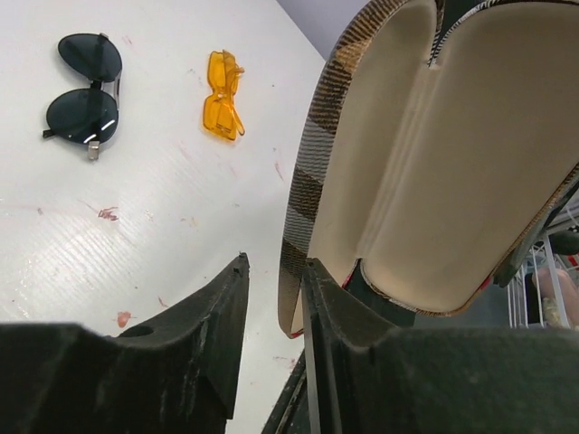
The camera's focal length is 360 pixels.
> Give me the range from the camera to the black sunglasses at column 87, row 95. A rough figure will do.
325 mm
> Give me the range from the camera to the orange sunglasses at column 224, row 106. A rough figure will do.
446 mm
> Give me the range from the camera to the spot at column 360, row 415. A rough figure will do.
47 mm
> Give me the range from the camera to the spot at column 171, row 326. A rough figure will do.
78 mm
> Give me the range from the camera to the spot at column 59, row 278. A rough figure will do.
266 mm
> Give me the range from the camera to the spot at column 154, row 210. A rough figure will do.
339 mm
